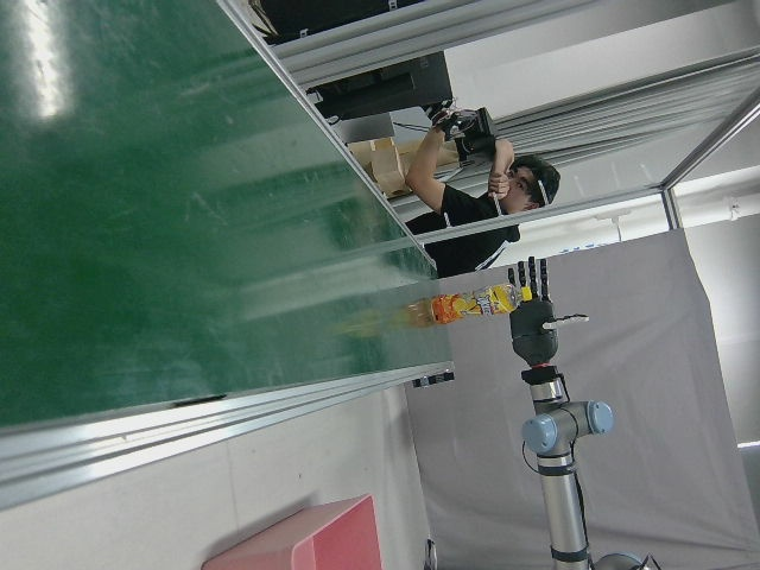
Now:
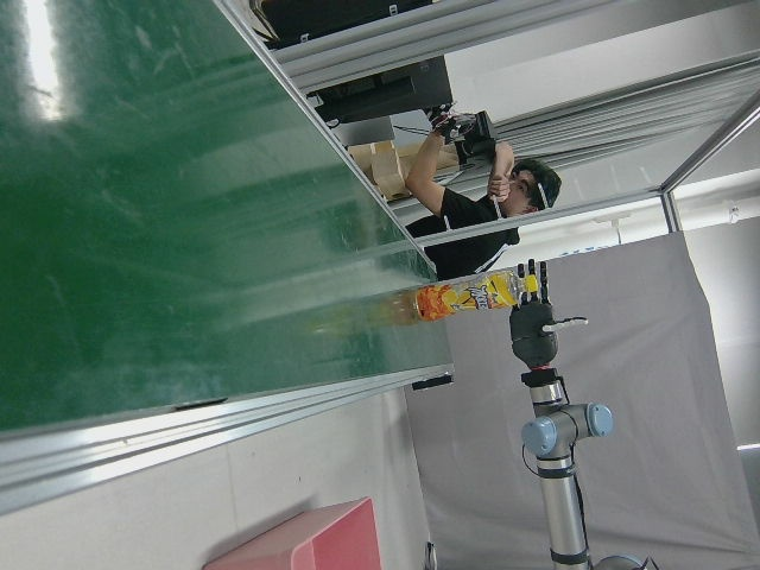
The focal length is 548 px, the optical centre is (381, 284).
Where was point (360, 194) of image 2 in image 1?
[360, 191]
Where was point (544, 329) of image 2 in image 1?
[544, 326]
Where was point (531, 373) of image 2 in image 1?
[531, 371]
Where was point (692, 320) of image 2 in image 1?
[693, 317]
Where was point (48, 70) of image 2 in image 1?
[43, 65]
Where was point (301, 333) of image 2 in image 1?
[300, 330]
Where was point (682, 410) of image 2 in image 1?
[682, 407]
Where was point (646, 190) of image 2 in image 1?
[647, 187]
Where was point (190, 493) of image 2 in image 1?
[190, 490]
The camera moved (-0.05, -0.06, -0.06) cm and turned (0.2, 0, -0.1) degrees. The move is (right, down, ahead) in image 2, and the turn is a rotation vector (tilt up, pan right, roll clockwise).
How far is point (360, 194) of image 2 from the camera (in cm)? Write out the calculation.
Same point in image 1: (360, 191)
Lens distortion: small
Without the rotation = (360, 191) rotated by (-0.2, 0, 0.1) degrees = (360, 193)
Disparity in y = 193 − 194 = -1 px, too small to triangulate
Depth ≈ 72.3 cm
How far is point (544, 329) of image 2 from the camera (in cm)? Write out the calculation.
Same point in image 1: (544, 326)
Lens distortion: small
Without the rotation = (544, 326) rotated by (-0.2, 0, 0.1) degrees = (544, 328)
Disparity in y = 328 − 329 = -1 px, too small to triangulate
Depth ≈ 136.6 cm
